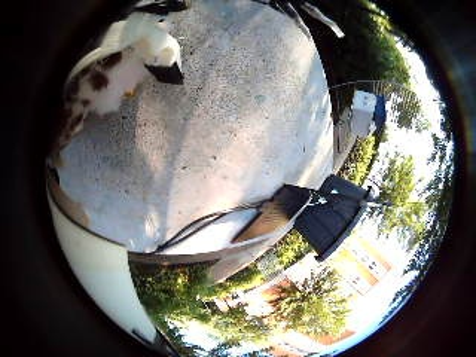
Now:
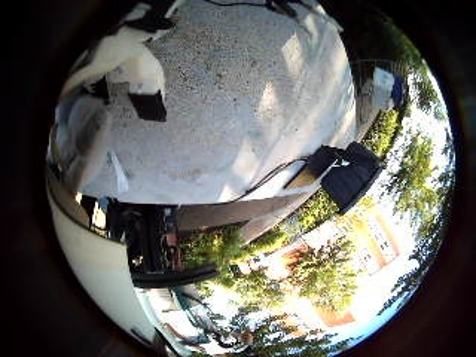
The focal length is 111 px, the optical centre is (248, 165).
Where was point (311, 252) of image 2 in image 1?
[294, 286]
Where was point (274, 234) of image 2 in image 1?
[251, 271]
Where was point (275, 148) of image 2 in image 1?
[175, 192]
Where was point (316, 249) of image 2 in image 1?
[299, 282]
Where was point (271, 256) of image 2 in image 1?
[250, 293]
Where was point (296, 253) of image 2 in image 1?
[278, 289]
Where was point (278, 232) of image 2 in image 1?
[256, 269]
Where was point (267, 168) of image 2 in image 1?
[177, 223]
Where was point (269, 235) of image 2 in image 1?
[247, 273]
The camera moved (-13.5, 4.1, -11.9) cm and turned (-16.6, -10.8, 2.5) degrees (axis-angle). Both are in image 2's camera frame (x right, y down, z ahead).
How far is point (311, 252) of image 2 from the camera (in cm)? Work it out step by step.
Match in image 1: (294, 286)
Lens distortion: too large to triangulate
Depth by eye ≈ 371.2 cm
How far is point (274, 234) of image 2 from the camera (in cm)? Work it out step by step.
Match in image 1: (251, 271)
Lens distortion: too large to triangulate
Depth by eye ≈ 466.9 cm
